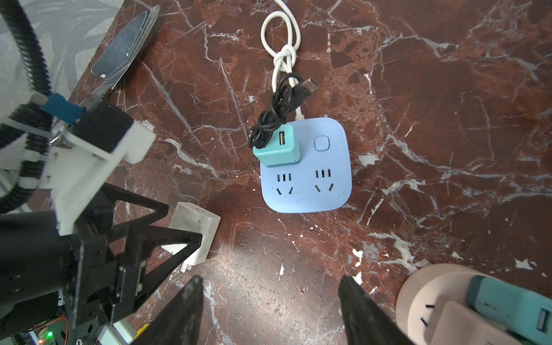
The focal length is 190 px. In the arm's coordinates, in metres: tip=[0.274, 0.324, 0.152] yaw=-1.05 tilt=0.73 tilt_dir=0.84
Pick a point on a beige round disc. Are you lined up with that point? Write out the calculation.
Beige round disc: pixel (423, 292)
Where the gripper would land if it went straight down: (302, 248)
Gap right in the picture: about 0.106 m
Gap up in the picture: about -0.028 m
Picture right, in the arm's axes = (cos(yaw), sin(yaw)) = (cos(-1.05), sin(-1.05)) = (0.498, -0.867)
Picture up, in the arm's axes = (-sin(yaw), cos(yaw)) = (0.867, 0.498)
Move = gap right * picture right + gap up * picture up = 0.106 * (0.498, -0.867) + (-0.028) * (0.867, 0.498) = (0.029, -0.106) m
Target = tip + move = (0.274, 0.324) + (0.029, -0.106) = (0.303, 0.218) m
Distance to move = sqrt(0.029^2 + (-0.106)^2) = 0.110 m
Lined up (within 0.02 m)? 0.110 >= 0.02, so no
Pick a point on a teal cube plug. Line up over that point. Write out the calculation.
Teal cube plug: pixel (276, 146)
Where the gripper would land if it went straight down: (302, 248)
Gap right in the picture: about -0.013 m
Gap up in the picture: about 0.090 m
Picture right, in the arm's axes = (cos(yaw), sin(yaw)) = (cos(-1.05), sin(-1.05)) = (0.498, -0.867)
Picture up, in the arm's axes = (-sin(yaw), cos(yaw)) = (0.867, 0.498)
Move = gap right * picture right + gap up * picture up = -0.013 * (0.498, -0.867) + 0.090 * (0.867, 0.498) = (0.072, 0.056) m
Target = tip + move = (0.274, 0.324) + (0.072, 0.056) = (0.346, 0.380) m
Distance to move = sqrt(0.072^2 + 0.056^2) = 0.091 m
Lined up before moving (within 0.02 m)? 0.091 >= 0.02, so no
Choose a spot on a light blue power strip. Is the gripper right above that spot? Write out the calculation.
Light blue power strip: pixel (304, 179)
Where the gripper would land if it went straight down: (302, 248)
Gap right in the picture: about 0.007 m
Gap up in the picture: about 0.070 m
Picture right, in the arm's axes = (cos(yaw), sin(yaw)) = (cos(-1.05), sin(-1.05)) = (0.498, -0.867)
Picture up, in the arm's axes = (-sin(yaw), cos(yaw)) = (0.867, 0.498)
Move = gap right * picture right + gap up * picture up = 0.007 * (0.498, -0.867) + 0.070 * (0.867, 0.498) = (0.064, 0.029) m
Target = tip + move = (0.274, 0.324) + (0.064, 0.029) = (0.338, 0.353) m
Distance to move = sqrt(0.064^2 + 0.029^2) = 0.070 m
Lined up (within 0.02 m)? 0.070 >= 0.02, so no
